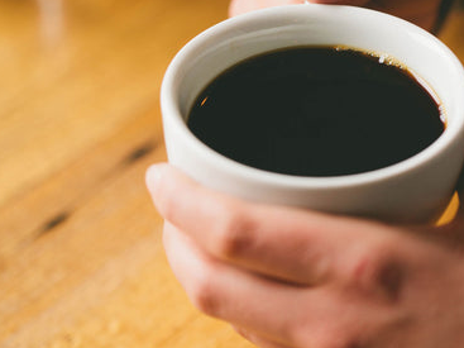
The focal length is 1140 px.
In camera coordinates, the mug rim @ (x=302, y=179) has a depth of 33 centimeters.
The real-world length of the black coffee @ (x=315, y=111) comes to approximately 8 centimeters.
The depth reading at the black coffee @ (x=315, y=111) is 39 centimeters.
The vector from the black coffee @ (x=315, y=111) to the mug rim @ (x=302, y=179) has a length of 6 centimeters.
